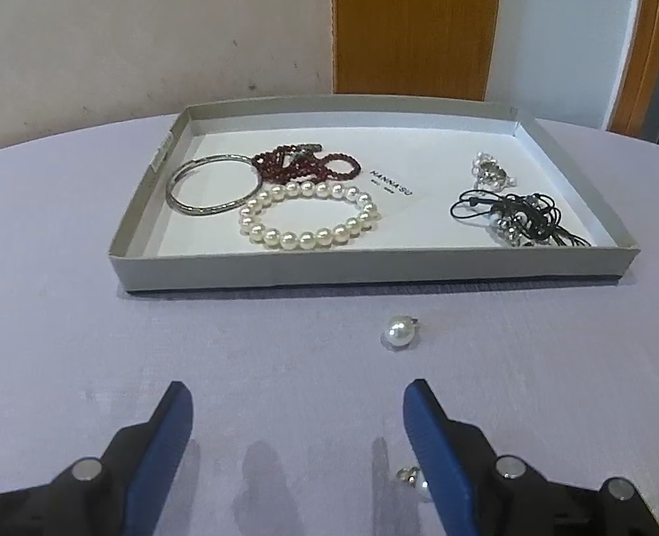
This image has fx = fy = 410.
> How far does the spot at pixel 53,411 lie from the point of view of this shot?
5.8 inches.
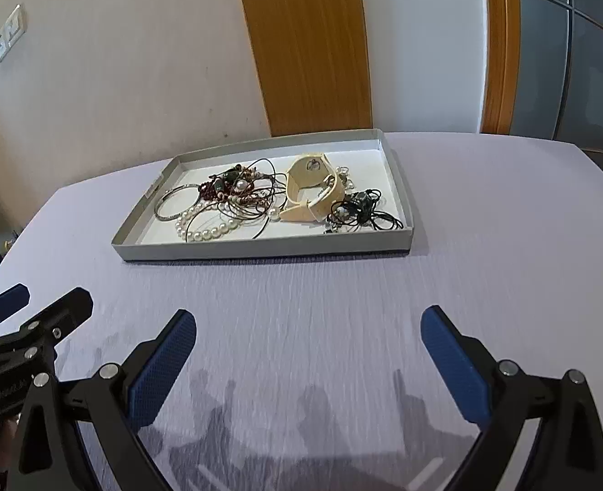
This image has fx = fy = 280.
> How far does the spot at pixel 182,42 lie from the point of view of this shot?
12.8 inches.
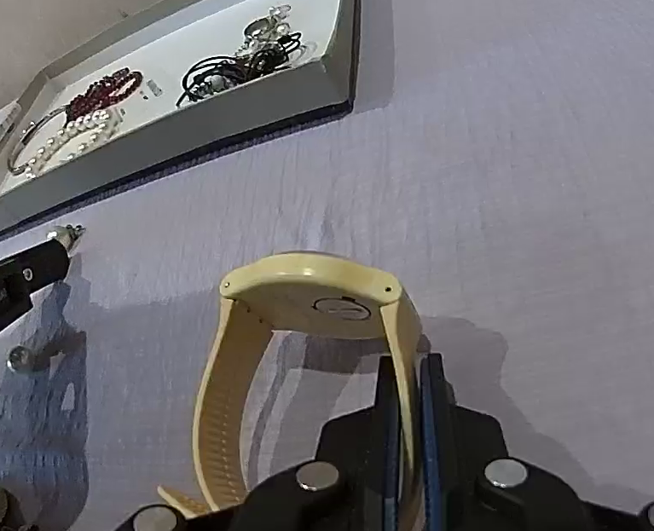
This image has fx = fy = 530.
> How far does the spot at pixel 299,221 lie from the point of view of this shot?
7.4 inches.
